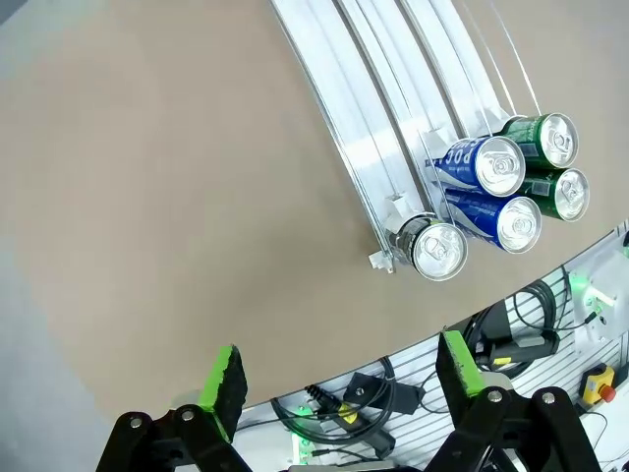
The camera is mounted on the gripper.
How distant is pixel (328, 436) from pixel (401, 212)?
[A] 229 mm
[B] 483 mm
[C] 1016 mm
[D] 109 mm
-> B
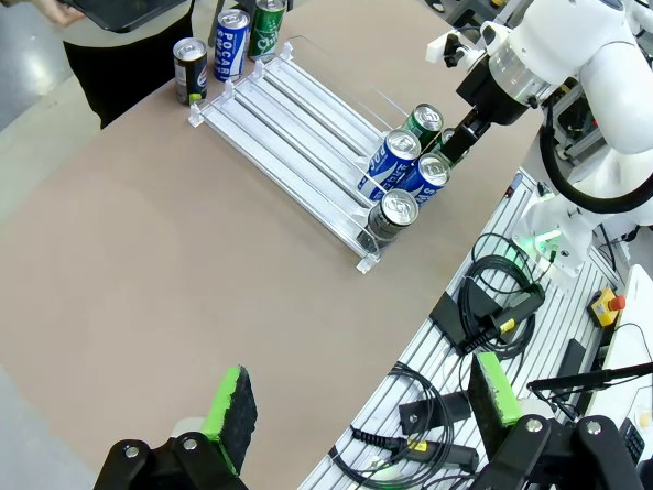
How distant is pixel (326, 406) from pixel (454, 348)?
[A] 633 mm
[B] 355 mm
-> B
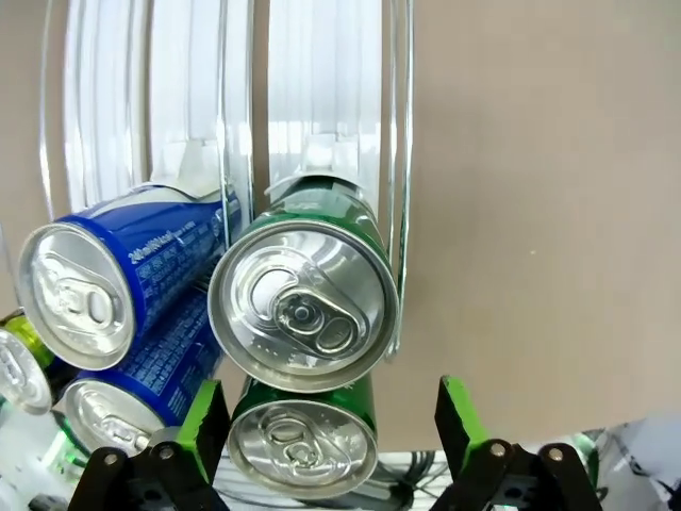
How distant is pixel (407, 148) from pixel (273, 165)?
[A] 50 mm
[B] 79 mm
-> B
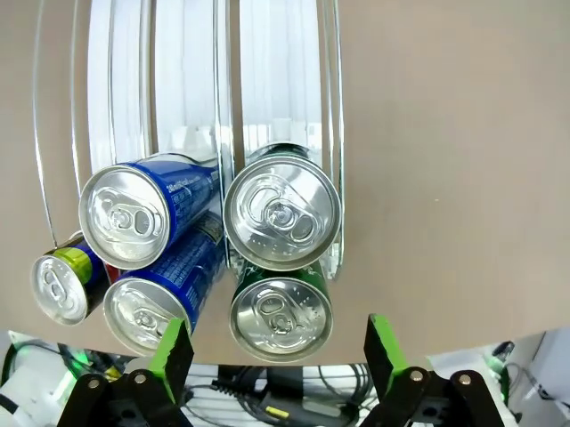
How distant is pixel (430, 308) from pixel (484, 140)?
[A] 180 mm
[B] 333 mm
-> A
